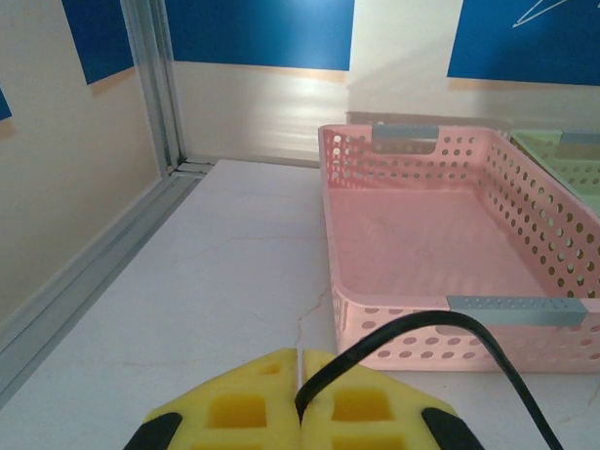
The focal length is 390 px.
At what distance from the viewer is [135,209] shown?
1.617ft

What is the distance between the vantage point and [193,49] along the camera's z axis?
1.730 ft

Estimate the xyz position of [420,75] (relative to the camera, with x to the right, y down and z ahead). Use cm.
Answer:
(15.4, -19.1, 49.0)

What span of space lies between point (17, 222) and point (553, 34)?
607 mm

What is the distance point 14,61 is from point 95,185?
0.527 feet

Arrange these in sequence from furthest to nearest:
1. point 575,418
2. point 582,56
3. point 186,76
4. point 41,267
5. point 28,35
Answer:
point 186,76
point 582,56
point 41,267
point 28,35
point 575,418

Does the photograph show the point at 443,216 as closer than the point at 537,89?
Yes

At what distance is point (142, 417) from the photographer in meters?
0.25

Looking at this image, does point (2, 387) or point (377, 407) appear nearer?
point (377, 407)

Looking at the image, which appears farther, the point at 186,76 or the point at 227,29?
the point at 186,76

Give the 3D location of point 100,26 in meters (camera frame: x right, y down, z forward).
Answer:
(-0.232, -0.230, 0.440)

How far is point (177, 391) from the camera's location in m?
0.26

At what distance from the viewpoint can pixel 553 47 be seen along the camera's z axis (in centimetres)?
44.5

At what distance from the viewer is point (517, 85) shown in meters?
0.47

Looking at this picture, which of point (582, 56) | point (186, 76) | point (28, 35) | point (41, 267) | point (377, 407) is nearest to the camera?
point (377, 407)

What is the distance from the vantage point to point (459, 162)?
472 millimetres

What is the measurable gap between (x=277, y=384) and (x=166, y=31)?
1.833 feet

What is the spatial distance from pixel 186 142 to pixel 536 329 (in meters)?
0.54

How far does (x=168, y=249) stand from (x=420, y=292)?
0.822 feet

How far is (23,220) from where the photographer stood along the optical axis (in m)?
0.37

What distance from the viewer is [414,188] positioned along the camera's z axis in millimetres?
491

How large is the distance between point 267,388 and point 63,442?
0.777ft

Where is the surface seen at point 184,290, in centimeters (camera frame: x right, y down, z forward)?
(-10.3, 5.9, 34.3)
